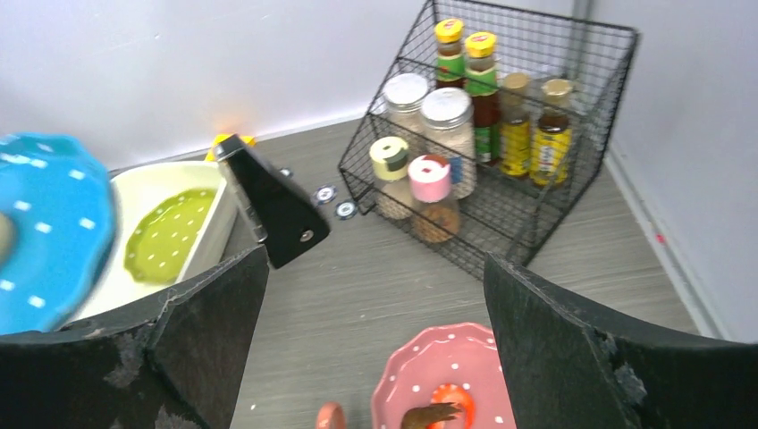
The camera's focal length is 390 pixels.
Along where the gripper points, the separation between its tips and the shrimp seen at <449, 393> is 3.2 cm.
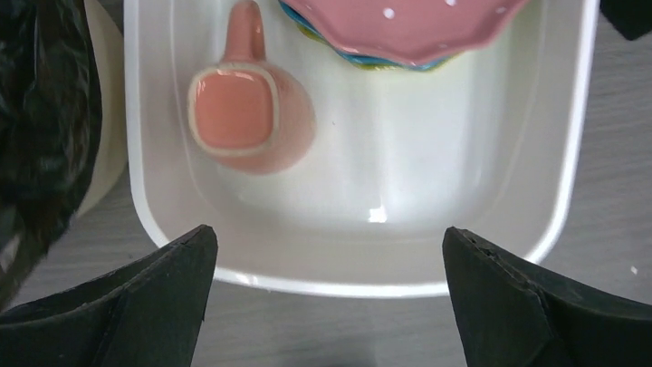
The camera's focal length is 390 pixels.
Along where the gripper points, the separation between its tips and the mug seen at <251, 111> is 8.4 cm.
